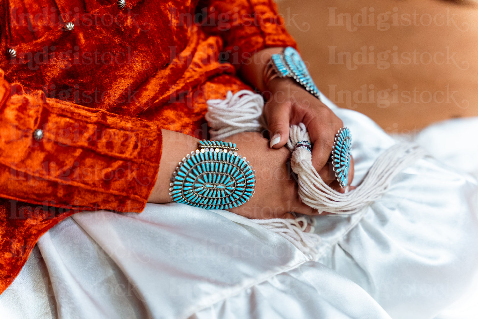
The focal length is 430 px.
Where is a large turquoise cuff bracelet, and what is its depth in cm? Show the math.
Position in the image: (213, 177)
Edges: (169, 184), (254, 172)
Size in the image = √((254 − 169)² + (184 − 172)²) = 86 px
Real size ≈ 7.8 cm
Distance = focal length × real size / size in the image = 430 × 7.8 / 86 = 39.0 cm
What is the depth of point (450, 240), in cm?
44.2
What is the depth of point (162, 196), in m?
0.383
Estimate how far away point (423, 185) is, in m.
0.472
